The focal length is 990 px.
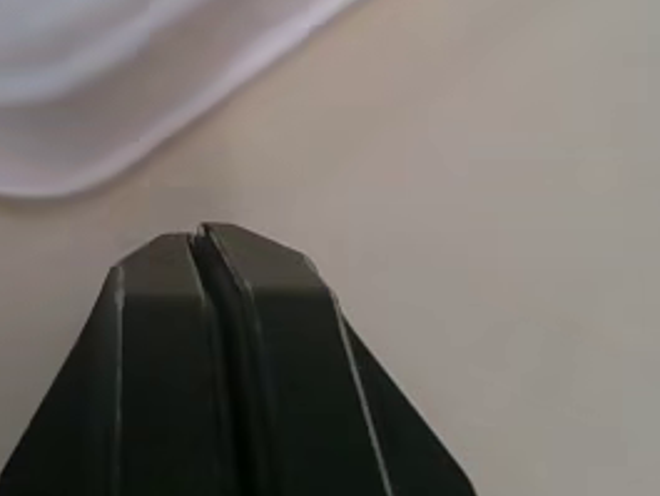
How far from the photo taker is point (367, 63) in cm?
12.4

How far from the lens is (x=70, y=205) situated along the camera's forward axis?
0.111 m

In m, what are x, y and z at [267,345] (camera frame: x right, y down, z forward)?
(-0.004, 0.007, 0.068)

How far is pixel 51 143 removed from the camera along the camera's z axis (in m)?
0.102

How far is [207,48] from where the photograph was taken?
107mm

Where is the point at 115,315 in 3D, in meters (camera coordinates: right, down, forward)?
(-0.016, 0.005, 0.071)

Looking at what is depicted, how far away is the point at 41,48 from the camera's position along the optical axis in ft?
0.308

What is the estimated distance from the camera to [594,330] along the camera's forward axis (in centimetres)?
11.4

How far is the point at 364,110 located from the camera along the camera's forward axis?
12.2cm

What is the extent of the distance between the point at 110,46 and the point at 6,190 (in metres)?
0.025

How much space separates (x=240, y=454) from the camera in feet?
0.208

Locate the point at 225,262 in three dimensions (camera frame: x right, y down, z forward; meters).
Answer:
(-0.008, 0.001, 0.079)

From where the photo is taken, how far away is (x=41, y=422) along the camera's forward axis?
0.065m
